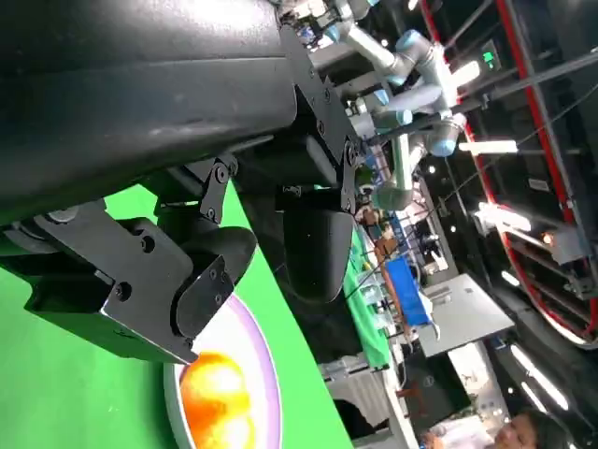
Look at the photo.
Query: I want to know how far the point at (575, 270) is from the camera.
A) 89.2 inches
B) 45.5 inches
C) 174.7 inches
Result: C
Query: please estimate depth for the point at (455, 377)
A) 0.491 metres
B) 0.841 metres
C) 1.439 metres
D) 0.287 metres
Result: C
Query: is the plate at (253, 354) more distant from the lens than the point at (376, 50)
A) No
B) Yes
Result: A
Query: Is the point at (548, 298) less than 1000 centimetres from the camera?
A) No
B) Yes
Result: B
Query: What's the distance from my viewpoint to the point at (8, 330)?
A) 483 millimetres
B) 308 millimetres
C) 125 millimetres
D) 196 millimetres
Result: D
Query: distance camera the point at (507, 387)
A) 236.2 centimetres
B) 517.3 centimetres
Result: B
